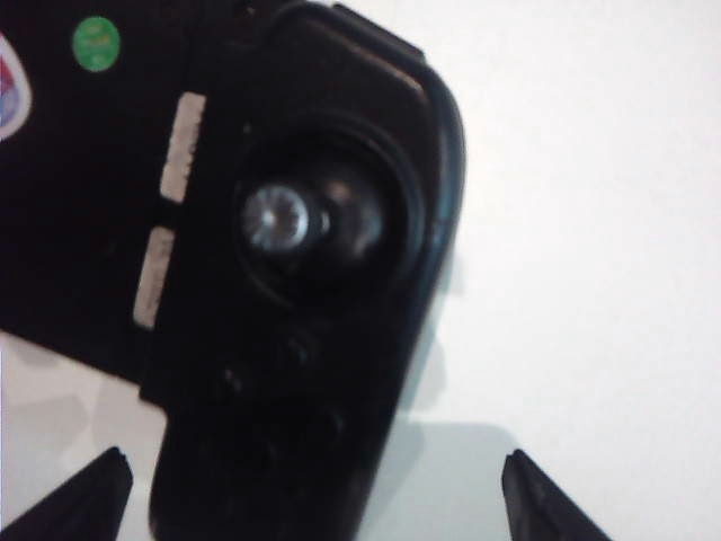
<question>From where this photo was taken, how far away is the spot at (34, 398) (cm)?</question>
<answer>16.5 centimeters</answer>
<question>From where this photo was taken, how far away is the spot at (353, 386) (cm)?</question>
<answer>7.9 centimeters</answer>
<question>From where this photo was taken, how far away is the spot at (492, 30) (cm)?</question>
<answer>10.5 centimeters</answer>
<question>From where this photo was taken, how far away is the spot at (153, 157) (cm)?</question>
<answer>9.6 centimeters</answer>
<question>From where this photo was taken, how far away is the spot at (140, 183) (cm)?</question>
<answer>9.8 centimeters</answer>
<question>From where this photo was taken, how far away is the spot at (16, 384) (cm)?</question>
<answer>16.5 centimeters</answer>
